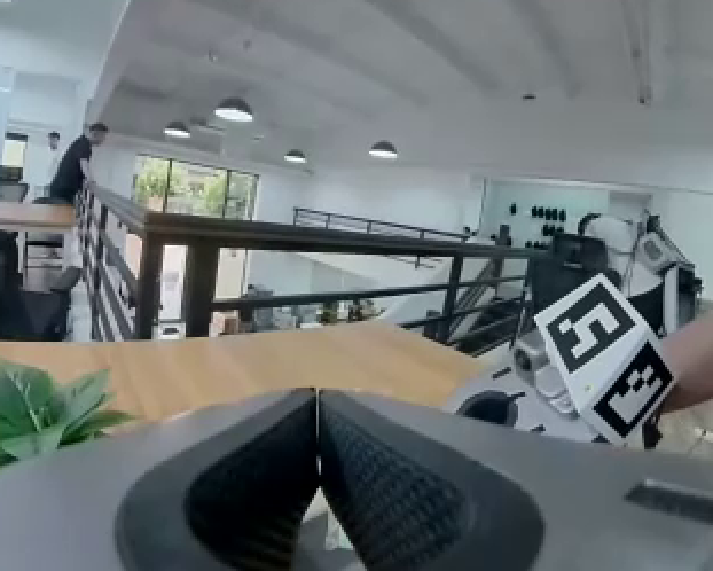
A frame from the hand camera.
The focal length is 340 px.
So is the spot at <377, 51> further from the camera than 20 feet, would you say? Reply YES or NO.
NO.
Tell me the distance from the viewpoint to the spot at <37, 14>. Answer in feet.
The camera is 8.2 feet from the spot at <37, 14>.
the camera and the spot at <79, 95> less than 6 feet apart? Reply YES or NO.
NO.
What depth would a depth sensor at the camera report for the spot at <537, 28>? Answer in feet.
It's roughly 11.0 feet from the lens.
Length of the straight line joining the spot at <37, 14> and the spot at <95, 354>? Answer in feet.
Looks like 17.7 feet.
Depth reading at the spot at <95, 354>? Answer in feet.
Looks like 1.8 feet.
Quick one: depth of the spot at <450, 124>? Answer in feet.
Depth: 20.2 feet.
